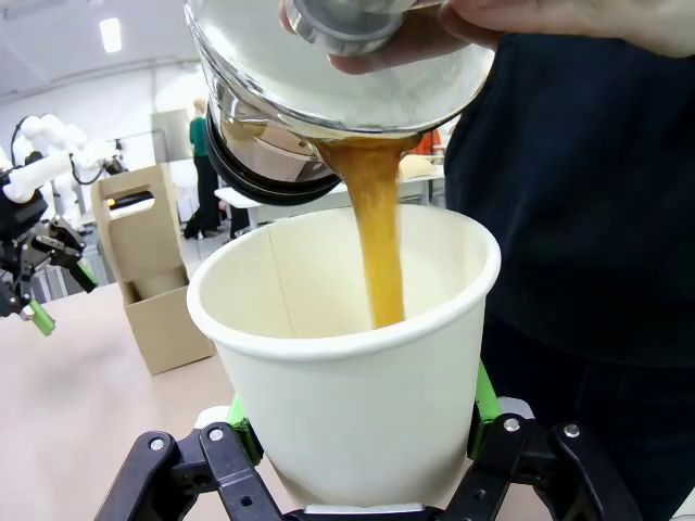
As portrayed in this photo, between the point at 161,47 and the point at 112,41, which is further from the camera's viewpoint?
the point at 161,47

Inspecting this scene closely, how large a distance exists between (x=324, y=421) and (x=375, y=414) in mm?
11

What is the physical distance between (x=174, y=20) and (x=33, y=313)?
4.47 metres

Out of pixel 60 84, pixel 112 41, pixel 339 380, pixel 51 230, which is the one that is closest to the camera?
pixel 339 380

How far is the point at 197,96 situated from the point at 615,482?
647.8cm

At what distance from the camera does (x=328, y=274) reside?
14.6cm

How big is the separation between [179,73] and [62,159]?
616.3cm

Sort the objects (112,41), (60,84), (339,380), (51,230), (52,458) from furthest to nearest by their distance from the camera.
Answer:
(60,84) → (112,41) → (51,230) → (52,458) → (339,380)

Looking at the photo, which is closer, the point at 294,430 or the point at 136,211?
the point at 294,430

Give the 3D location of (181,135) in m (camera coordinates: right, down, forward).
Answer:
(-2.465, -2.016, 5.300)

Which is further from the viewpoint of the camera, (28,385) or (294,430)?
(28,385)

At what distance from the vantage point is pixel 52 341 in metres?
0.50

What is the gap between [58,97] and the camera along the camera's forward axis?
170.15 inches

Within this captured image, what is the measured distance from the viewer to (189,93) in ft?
17.58

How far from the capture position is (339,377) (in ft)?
0.24

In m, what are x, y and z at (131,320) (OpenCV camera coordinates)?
(-0.235, 0.055, 0.385)

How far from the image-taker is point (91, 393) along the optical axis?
374 mm

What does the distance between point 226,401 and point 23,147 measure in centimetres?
195.2

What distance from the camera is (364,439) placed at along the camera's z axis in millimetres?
82

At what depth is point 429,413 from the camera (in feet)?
0.28

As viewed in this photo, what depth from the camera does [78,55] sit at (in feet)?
11.47

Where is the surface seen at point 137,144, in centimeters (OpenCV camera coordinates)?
(-309.2, -185.0, 505.0)

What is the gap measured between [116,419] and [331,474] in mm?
351
